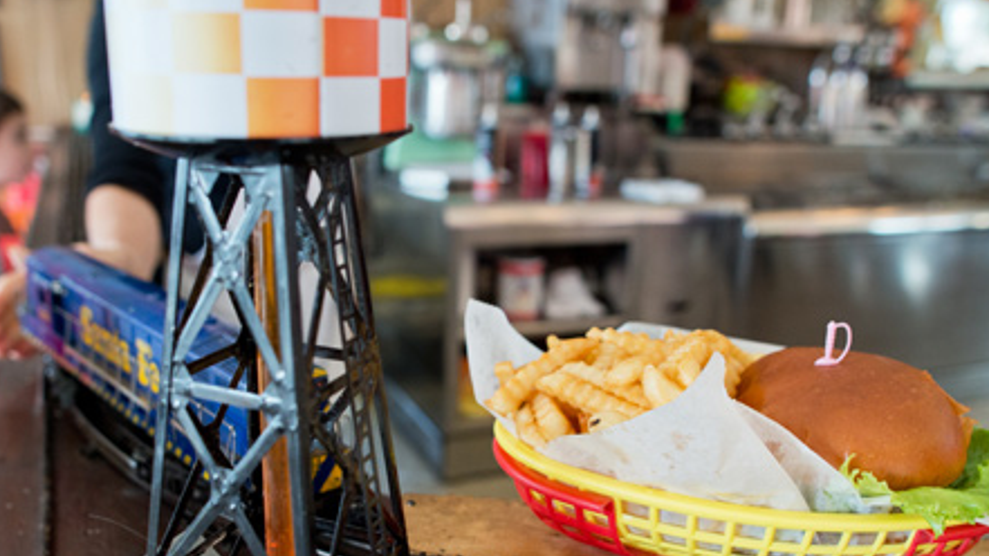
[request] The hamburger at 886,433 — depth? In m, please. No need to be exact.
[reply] 0.5 meters.
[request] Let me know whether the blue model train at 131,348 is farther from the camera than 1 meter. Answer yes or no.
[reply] No.
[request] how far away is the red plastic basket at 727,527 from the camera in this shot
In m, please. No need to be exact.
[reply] 0.5 meters.
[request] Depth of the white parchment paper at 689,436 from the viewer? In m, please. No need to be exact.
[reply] 0.5 meters.
